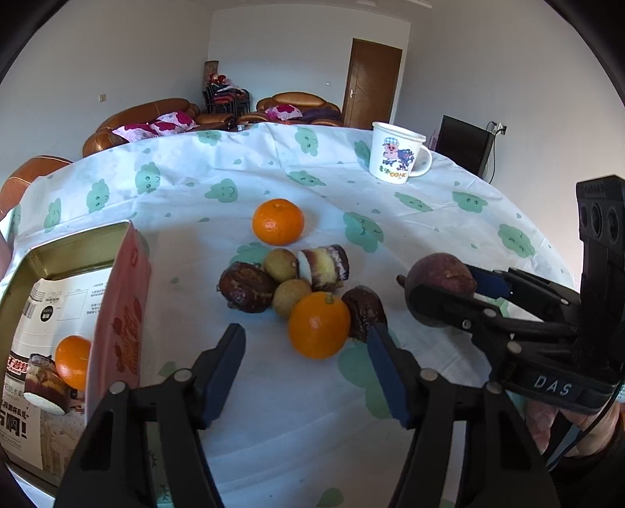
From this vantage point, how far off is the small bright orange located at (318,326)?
0.123 m.
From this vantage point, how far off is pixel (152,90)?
2.054 m.
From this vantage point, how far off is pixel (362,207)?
0.293 m.
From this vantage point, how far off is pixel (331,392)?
0.125 m.
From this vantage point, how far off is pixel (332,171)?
0.386 m.
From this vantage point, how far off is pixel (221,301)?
0.165 m.
